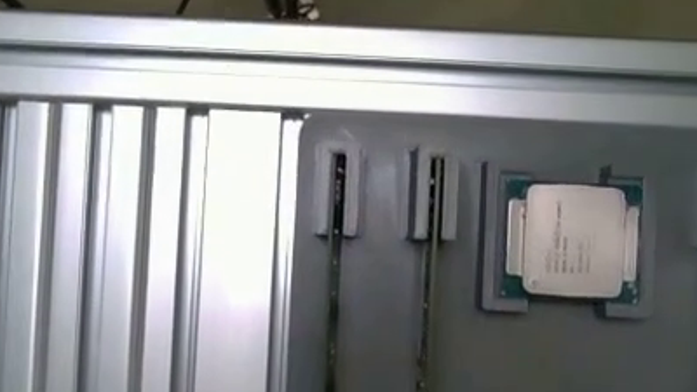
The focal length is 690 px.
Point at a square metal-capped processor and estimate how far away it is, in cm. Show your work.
Position in the image: (574, 243)
Opposite edges: (572, 296), (575, 184)
Span in the image = sqrt((575 - 572)**2 + (296 - 184)**2) = 112 px
Actual span ~ 4.1 cm
Distance from the camera = focal length * actual span / span in the image = 690 * 4.1 / 112 = 25.3 cm
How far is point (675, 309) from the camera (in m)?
0.266
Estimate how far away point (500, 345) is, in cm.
26.7
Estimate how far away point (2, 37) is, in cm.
28.1
